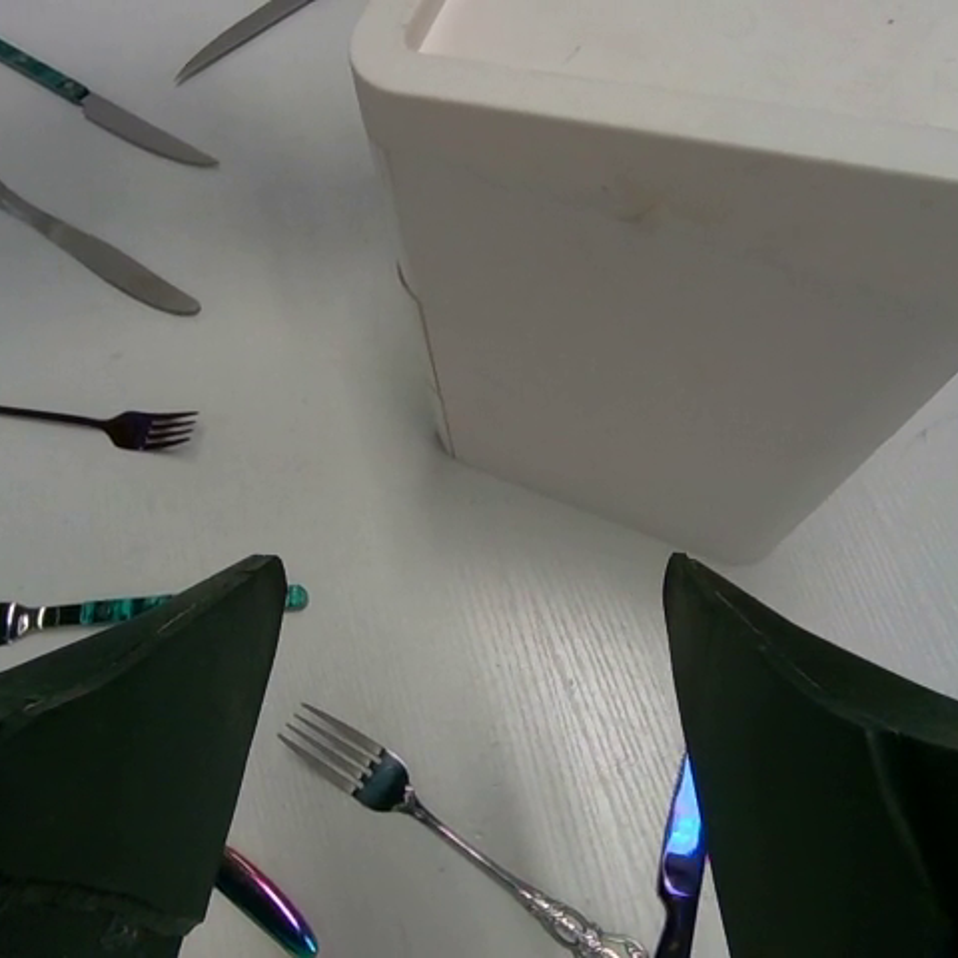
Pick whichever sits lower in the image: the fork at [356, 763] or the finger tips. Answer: The fork at [356, 763].
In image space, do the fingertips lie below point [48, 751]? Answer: No.
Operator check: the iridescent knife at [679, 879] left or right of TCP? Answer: Right.
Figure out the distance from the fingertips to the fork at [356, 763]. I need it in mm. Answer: Approximately 266 millimeters.
